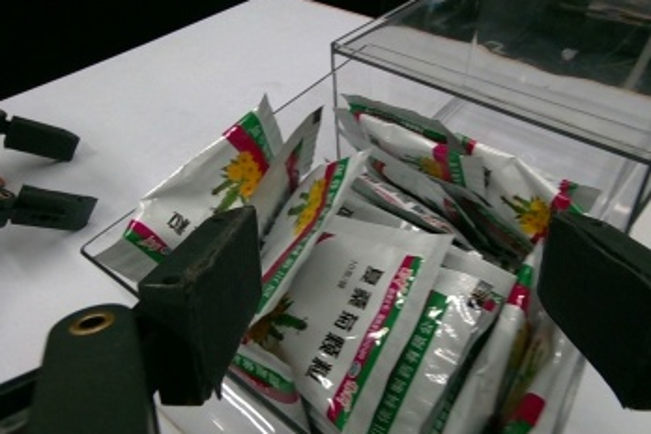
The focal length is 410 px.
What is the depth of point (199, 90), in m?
0.382
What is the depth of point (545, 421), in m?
0.094
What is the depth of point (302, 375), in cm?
13.1
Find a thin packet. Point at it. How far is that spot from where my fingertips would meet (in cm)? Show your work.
Where the fingertips would meet: at (398, 242), depth ≈ 11.2 cm
Thin packet: at (356, 294), depth ≈ 14.1 cm
Ahead = object depth - fingertip depth = 14.1 - 11.2 = 2.9 cm
Right of the fingertips ≈ -1.2 cm
Down from the fingertips ≈ 2.0 cm
Distance = sqrt(ahead^2 + right^2 + down^2) = sqrt(2.9^2 + (-1.2)^2 + 2.0^2) = 3.7 cm
